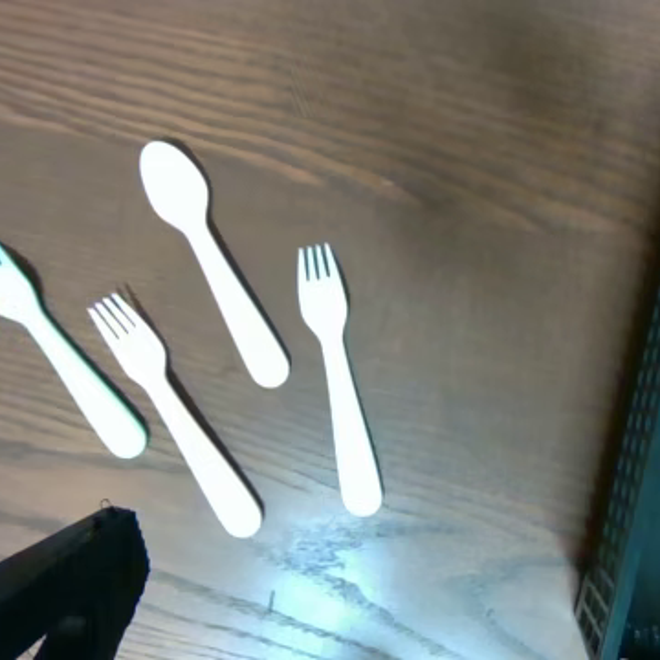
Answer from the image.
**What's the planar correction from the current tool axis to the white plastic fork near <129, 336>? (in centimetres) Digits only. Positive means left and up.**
(+16.9, -8.6)

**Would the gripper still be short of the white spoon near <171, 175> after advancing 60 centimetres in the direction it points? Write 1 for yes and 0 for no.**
0

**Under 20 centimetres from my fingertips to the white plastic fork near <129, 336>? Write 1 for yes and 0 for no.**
0

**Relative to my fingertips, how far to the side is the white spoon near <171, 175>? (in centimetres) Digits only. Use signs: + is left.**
+14.5

